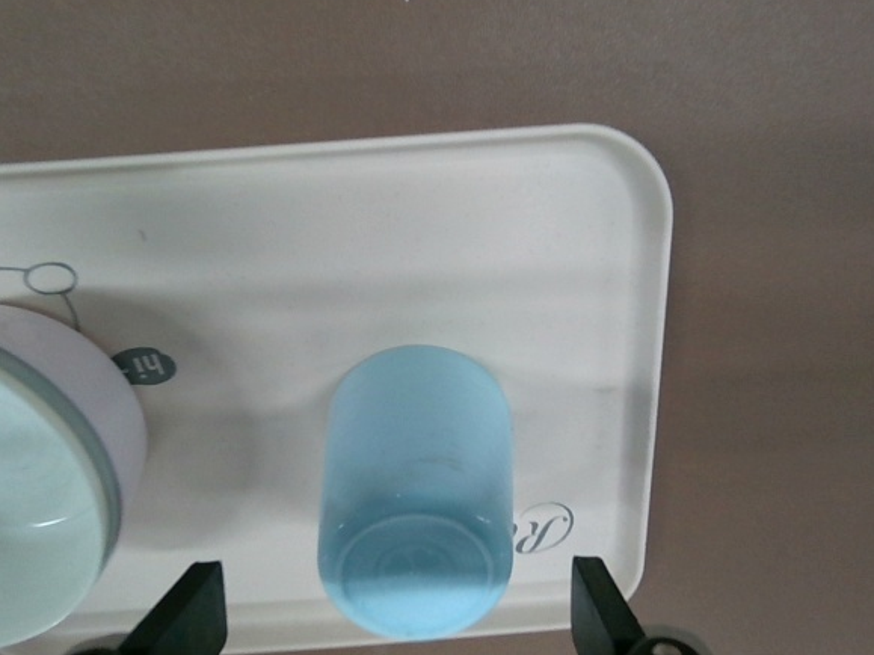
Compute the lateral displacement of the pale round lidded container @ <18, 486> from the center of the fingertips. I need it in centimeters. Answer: Just about 15.4 centimeters left.
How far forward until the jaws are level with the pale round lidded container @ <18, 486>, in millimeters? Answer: Around 63 millimeters to go.
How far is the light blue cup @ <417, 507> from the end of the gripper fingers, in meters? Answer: 0.021 meters.
